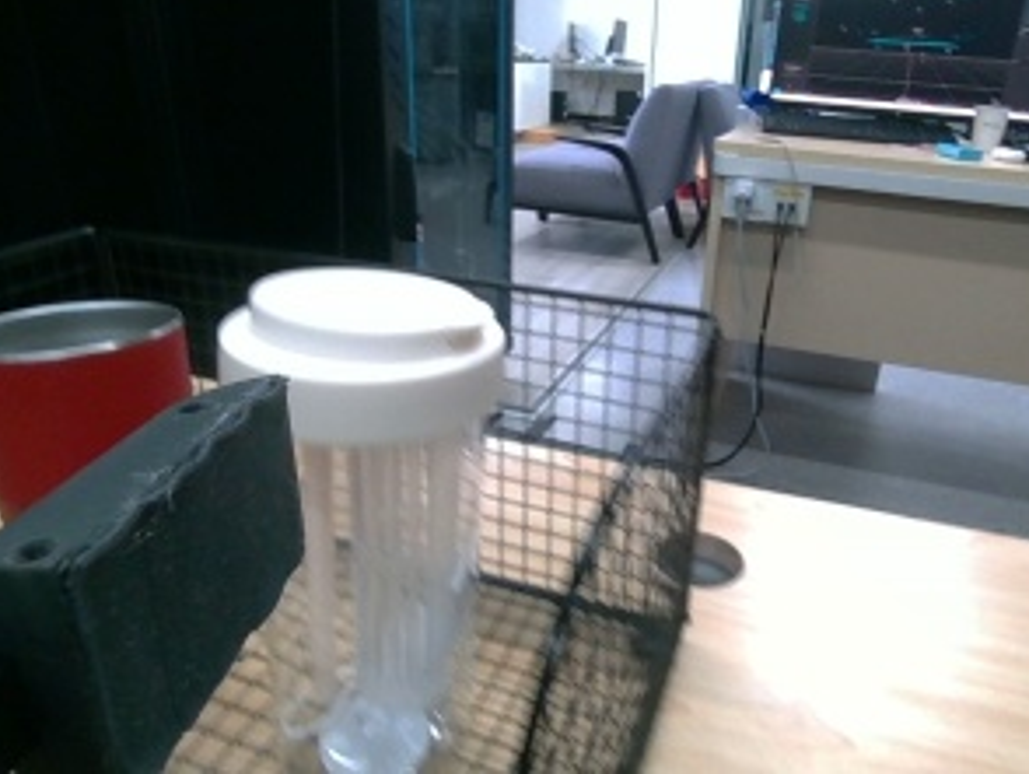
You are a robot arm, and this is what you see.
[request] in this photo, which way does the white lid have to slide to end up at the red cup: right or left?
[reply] left
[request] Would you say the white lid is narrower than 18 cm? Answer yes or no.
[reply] yes
